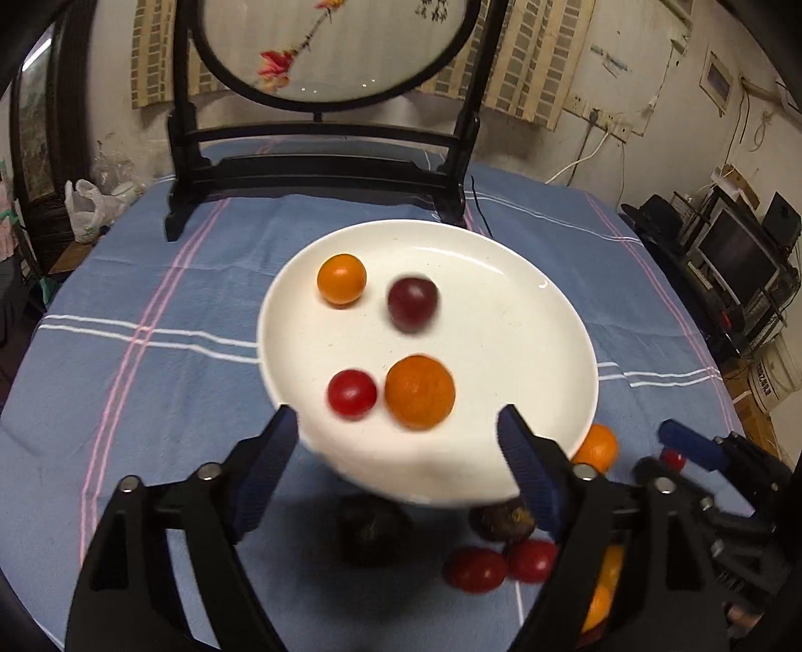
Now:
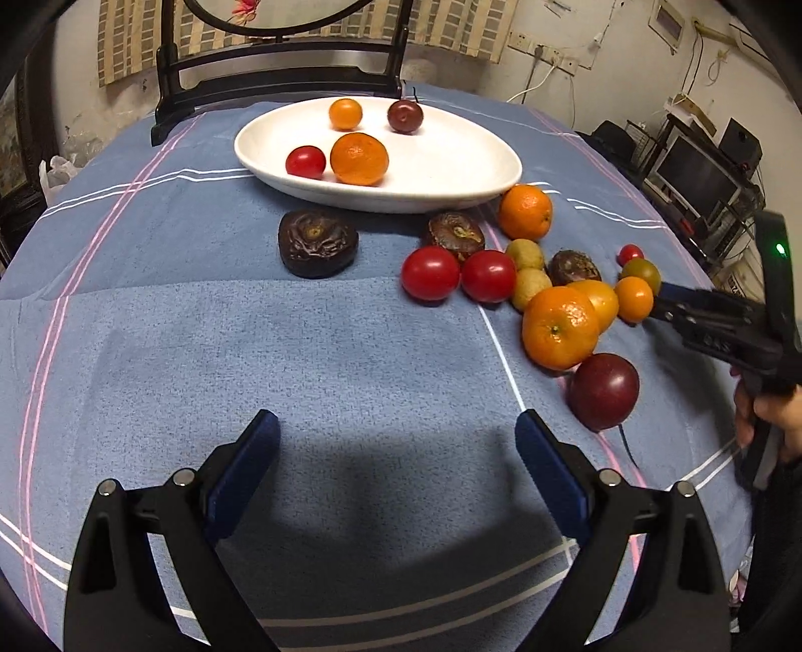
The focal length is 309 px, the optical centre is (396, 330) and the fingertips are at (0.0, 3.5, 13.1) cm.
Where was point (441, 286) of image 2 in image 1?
[487, 587]
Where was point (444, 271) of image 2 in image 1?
[492, 578]
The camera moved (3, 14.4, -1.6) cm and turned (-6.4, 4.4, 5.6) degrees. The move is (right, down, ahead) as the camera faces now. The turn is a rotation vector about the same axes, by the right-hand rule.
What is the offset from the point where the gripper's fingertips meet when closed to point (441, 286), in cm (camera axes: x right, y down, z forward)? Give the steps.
Match in image 1: (487, 587)
Lens distortion: too large to triangulate
Depth ≈ 15.3 cm
Right of the camera = (x − centre x) × depth ÷ focal length = (441 − 396) × 15.3 ÷ 309 = 2.2 cm
Down from the camera = (y − centre y) × depth ÷ focal length = (286 − 330) × 15.3 ÷ 309 = -2.2 cm
Offset = (right, down, depth) − fingertips = (2.2, -2.2, 15.3) − (0.0, 3.5, 13.1) = (2.2, -5.7, 2.2) cm
Between the fingers? no
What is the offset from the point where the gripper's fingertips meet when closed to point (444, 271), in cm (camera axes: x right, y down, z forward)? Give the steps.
Match in image 1: (492, 578)
Lens distortion: too large to triangulate
Depth ≈ 15.2 cm
Right of the camera = (x − centre x) × depth ÷ focal length = (444 − 396) × 15.2 ÷ 309 = 2.4 cm
Down from the camera = (y − centre y) × depth ÷ focal length = (271 − 330) × 15.2 ÷ 309 = -2.9 cm
Offset = (right, down, depth) − fingertips = (2.4, -2.9, 15.2) − (0.0, 3.5, 13.1) = (2.4, -6.4, 2.1) cm
Between the fingers? no
